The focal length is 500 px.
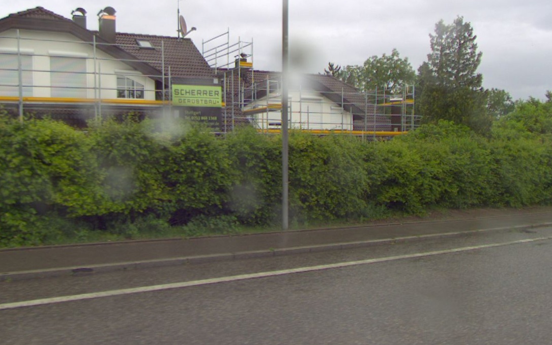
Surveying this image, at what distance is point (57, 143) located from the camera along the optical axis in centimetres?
915

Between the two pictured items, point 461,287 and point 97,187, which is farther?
point 97,187

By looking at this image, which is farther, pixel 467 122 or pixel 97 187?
pixel 467 122

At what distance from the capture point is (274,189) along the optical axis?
12730 millimetres

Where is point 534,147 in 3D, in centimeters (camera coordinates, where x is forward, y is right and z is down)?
(2291, 1067, -101)

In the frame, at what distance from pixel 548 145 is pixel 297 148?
48.9 feet

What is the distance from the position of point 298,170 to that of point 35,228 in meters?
6.87

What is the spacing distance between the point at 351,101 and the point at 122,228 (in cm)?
2489

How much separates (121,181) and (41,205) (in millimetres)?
2068

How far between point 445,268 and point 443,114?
14414mm

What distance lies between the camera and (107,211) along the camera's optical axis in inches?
396

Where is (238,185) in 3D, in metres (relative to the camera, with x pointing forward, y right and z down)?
(12.37, -0.94, 0.32)

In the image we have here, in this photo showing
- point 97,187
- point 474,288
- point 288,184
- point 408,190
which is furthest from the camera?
point 408,190

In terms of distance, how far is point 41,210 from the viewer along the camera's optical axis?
10449 millimetres

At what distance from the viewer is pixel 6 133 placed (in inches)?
336

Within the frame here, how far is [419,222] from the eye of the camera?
51.5ft

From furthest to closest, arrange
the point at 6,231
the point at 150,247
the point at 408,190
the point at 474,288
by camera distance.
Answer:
the point at 408,190
the point at 150,247
the point at 6,231
the point at 474,288

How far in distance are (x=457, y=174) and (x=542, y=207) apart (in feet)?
19.6

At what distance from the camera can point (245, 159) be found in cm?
1220

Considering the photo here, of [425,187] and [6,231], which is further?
[425,187]

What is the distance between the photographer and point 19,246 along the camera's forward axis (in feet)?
27.1

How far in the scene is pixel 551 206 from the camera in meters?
22.9

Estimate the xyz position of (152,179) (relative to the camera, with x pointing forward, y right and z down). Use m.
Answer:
(10.79, -2.73, 0.16)
